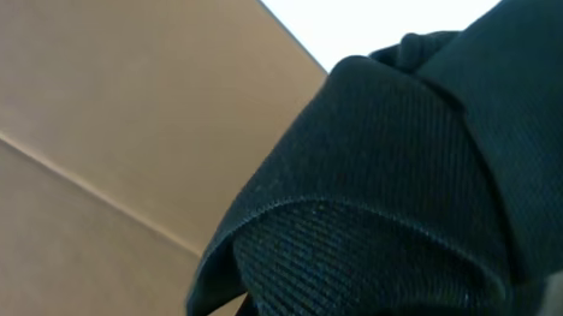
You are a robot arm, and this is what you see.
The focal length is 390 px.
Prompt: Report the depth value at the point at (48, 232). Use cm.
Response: 28.0 cm

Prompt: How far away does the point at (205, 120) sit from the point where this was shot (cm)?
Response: 33.7 cm

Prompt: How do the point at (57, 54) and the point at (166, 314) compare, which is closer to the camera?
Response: The point at (57, 54)

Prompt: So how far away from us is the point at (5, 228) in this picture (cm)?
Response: 26.8 cm

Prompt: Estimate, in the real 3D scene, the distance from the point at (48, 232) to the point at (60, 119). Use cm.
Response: 7.7 cm

